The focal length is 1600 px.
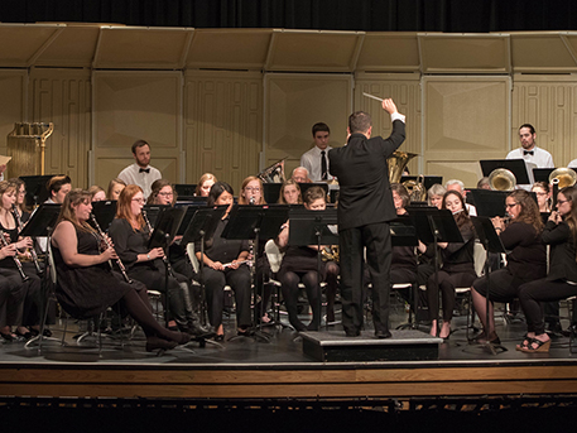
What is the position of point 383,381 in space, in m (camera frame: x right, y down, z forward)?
(0.57, 0.99, 9.56)

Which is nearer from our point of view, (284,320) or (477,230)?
(477,230)

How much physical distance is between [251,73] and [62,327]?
8.47 m

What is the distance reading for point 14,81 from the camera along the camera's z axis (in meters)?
20.3

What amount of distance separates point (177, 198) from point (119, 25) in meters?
6.39

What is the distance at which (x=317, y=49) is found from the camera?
20.6m

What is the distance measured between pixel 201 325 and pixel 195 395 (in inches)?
108

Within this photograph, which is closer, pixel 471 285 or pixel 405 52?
pixel 471 285

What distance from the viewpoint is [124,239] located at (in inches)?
450

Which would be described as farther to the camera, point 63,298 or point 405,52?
point 405,52

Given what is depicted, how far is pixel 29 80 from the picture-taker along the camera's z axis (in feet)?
66.9

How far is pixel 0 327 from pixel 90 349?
0.93 m

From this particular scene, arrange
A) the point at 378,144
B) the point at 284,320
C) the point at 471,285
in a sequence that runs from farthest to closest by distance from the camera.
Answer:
the point at 284,320
the point at 471,285
the point at 378,144

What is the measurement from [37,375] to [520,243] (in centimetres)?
347

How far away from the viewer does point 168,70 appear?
2065 centimetres

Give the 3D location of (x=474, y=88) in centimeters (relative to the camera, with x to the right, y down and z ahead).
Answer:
(244, -168, 2098)

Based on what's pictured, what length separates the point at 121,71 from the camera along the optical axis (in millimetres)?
20538

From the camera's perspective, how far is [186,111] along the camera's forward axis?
2079cm

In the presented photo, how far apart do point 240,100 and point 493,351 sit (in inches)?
430

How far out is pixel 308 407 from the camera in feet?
18.1

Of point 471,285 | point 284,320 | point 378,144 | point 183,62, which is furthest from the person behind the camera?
point 183,62

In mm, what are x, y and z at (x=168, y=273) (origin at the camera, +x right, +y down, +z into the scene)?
(-851, 403, 11350)

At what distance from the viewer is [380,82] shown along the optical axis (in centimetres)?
2093
